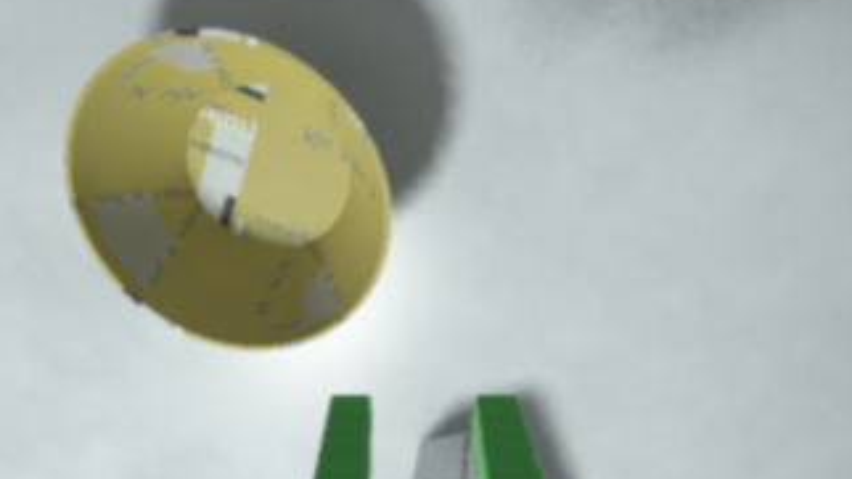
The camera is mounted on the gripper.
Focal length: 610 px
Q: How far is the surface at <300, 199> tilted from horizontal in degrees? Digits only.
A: 0
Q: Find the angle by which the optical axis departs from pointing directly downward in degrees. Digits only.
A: 26
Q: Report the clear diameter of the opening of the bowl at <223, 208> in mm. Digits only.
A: 95
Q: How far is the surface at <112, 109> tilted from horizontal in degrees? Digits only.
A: 64
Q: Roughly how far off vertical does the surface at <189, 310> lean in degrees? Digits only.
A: 24
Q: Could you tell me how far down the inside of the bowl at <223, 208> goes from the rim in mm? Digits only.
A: 35
